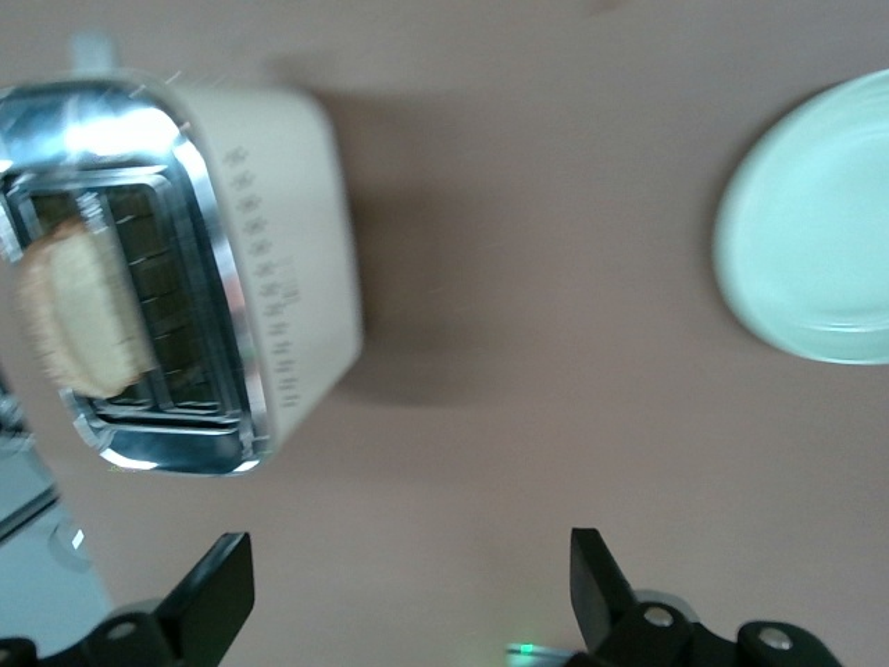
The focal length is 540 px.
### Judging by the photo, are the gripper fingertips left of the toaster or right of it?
right

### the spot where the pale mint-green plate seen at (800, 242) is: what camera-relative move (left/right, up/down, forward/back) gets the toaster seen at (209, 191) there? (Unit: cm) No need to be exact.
right by 38 centimeters, down by 1 centimeter and forward by 10 centimeters

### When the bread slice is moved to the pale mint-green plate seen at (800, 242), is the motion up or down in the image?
up

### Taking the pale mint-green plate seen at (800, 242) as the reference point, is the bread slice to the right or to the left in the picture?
left

